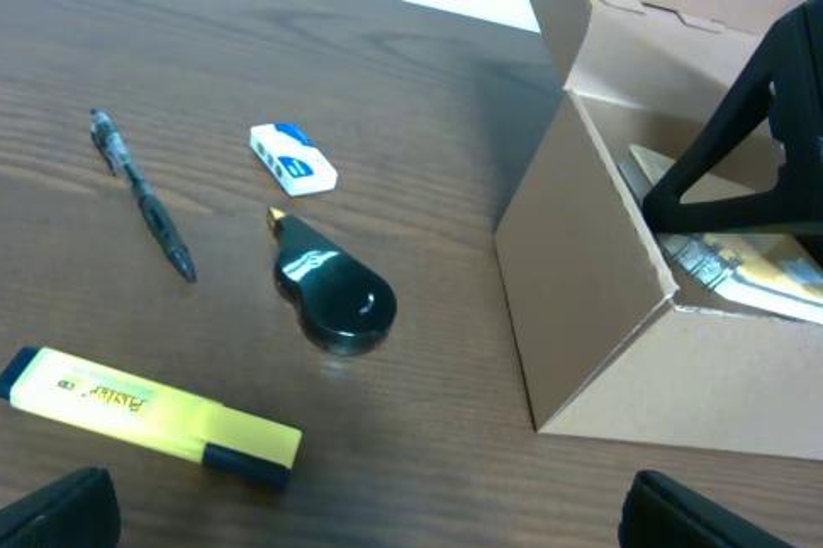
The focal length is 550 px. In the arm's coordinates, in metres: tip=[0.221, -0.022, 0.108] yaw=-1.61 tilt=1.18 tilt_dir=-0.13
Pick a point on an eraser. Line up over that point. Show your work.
Eraser: at (299, 167)
Where the gripper would land: below the picture
Gap right in the picture ≈ -0.018 m
Gap up in the picture ≈ 0.229 m
Picture right, in the arm's axes = (cos(yaw), sin(yaw)) = (cos(-1.61), sin(-1.61)) = (-0.039, -0.999)
Picture up, in the arm's axes = (-sin(yaw), cos(yaw)) = (0.999, -0.039)
Move = gap right × picture right + gap up × picture up = -0.018 × (-0.039, -0.999) + 0.229 × (0.999, -0.039) = (0.229, 0.009) m
Target = tip + move = (0.221, -0.022) + (0.229, 0.009) = (0.450, -0.013) m
Distance to move = √(0.229² + 0.009²) = 0.229 m
Lined up already (within 0.02 m)? 0.229 ≥ 0.02, so no
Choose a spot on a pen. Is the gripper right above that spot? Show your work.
Pen: at (102, 133)
Where the gripper would land: below the picture
Gap right in the picture ≈ -0.129 m
Gap up in the picture ≈ 0.238 m
Picture right, in the arm's axes = (cos(yaw), sin(yaw)) = (cos(-1.61), sin(-1.61)) = (-0.039, -0.999)
Picture up, in the arm's axes = (-sin(yaw), cos(yaw)) = (0.999, -0.039)
Move = gap right × picture right + gap up × picture up = -0.129 × (-0.039, -0.999) + 0.238 × (0.999, -0.039) = (0.243, 0.120) m
Target = tip + move = (0.221, -0.022) + (0.243, 0.120) = (0.464, 0.098) m
Distance to move = √(0.243² + 0.120²) = 0.271 m
Lined up (within 0.02 m)? 0.271 ≥ 0.02, so no
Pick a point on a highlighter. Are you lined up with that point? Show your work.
Highlighter: at (53, 384)
Where the gripper would land: below the picture
Gap right in the picture ≈ -0.096 m
Gap up in the picture ≈ 0.075 m
Picture right, in the arm's axes = (cos(yaw), sin(yaw)) = (cos(-1.61), sin(-1.61)) = (-0.039, -0.999)
Picture up, in the arm's axes = (-sin(yaw), cos(yaw)) = (0.999, -0.039)
Move = gap right × picture right + gap up × picture up = -0.096 × (-0.039, -0.999) + 0.075 × (0.999, -0.039) = (0.079, 0.093) m
Target = tip + move = (0.221, -0.022) + (0.079, 0.093) = (0.300, 0.071) m
Distance to move = √(0.079² + 0.093²) = 0.122 m
Lined up (within 0.02 m)? 0.122 ≥ 0.02, so no
